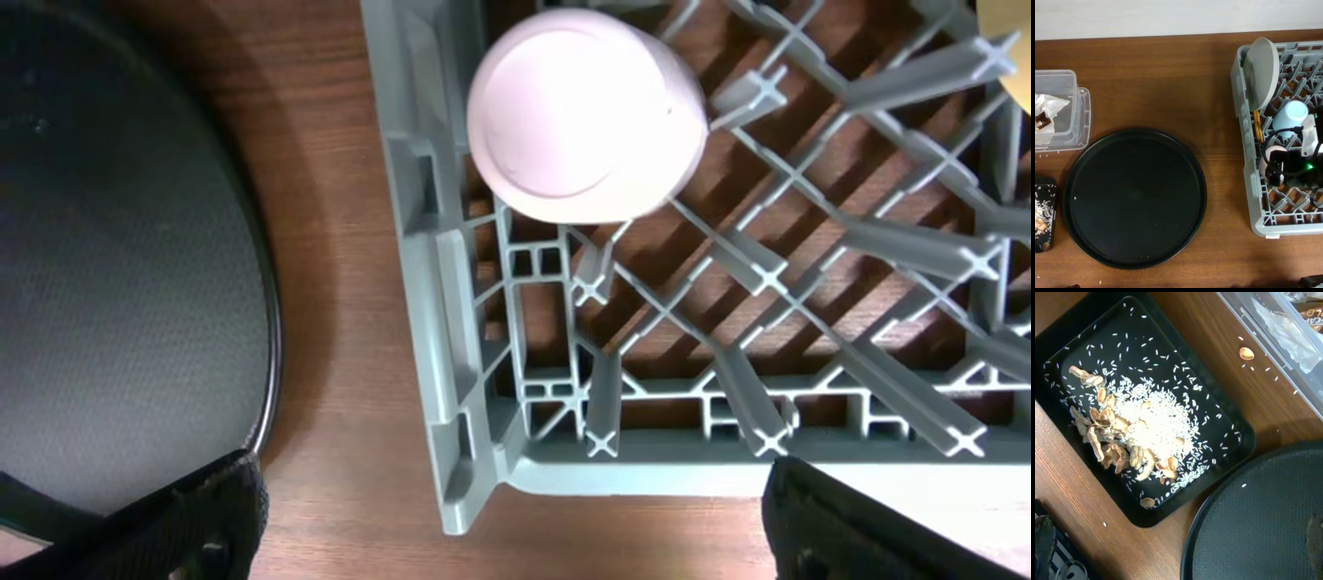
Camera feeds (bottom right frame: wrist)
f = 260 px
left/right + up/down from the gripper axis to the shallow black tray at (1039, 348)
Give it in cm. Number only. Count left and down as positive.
[18.3, -2.9]
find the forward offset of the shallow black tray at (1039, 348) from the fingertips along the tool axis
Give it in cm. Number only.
27.3
